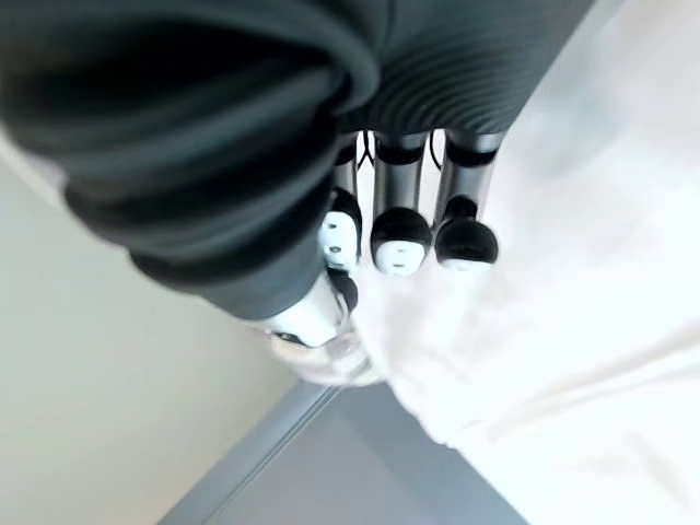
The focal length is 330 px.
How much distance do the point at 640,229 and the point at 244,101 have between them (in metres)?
0.188

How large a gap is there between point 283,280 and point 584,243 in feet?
0.565

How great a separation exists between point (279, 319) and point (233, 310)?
0.018 metres

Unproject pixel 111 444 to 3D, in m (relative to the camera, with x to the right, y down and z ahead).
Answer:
(-0.607, 0.446, 0.867)

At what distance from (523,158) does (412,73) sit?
0.129 meters

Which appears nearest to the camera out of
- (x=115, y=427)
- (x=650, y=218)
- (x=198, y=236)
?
(x=198, y=236)

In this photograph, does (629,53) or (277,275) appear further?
(629,53)

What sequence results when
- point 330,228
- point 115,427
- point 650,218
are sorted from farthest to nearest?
point 115,427, point 650,218, point 330,228

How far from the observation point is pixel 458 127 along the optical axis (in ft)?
0.268

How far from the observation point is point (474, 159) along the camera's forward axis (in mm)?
100

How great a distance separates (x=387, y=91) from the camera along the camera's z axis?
7.0 centimetres

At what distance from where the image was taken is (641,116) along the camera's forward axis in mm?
127

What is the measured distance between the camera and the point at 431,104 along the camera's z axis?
7.4 centimetres

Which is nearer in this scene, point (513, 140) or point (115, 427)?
point (513, 140)

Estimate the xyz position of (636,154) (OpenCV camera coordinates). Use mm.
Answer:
(124, -51, 138)

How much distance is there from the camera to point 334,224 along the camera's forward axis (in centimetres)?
10.8

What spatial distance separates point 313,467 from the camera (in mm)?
1075

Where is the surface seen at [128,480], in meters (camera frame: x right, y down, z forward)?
(-0.583, 0.563, 0.901)

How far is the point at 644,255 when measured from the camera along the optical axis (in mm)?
160

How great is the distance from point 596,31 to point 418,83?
0.338 ft

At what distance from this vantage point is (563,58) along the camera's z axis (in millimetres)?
128

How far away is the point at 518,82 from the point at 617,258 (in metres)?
0.148

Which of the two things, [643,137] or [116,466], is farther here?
[116,466]
